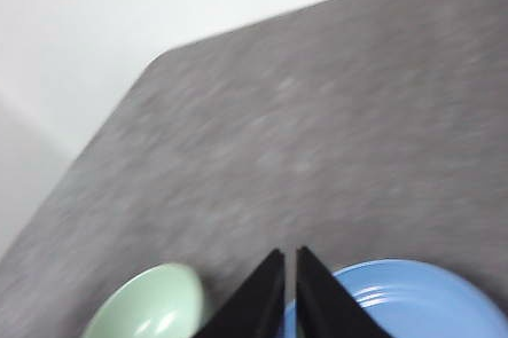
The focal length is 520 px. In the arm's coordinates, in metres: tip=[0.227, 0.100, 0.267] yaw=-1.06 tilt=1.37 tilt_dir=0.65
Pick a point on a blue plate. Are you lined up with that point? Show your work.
Blue plate: at (427, 328)
Where the gripper would land, going straight down: below the picture
Offset right in the picture ≈ -0.037 m
Offset up in the picture ≈ 0.140 m
Picture right, in the arm's axes = (cos(yaw), sin(yaw)) = (cos(-1.06), sin(-1.06)) = (0.489, -0.872)
Picture up, in the arm's axes = (-sin(yaw), cos(yaw)) = (0.872, 0.489)
Move = offset right × picture right + offset up × picture up = -0.037 × (0.489, -0.872) + 0.140 × (0.872, 0.489) = (0.104, 0.101) m
New position = tip + move = (0.227, 0.100) + (0.104, 0.101) = (0.331, 0.201) m
Distance to move = √(0.104² + 0.101²) = 0.145 m
Lined up (within 0.02 m)? 0.145 ≥ 0.02, so no
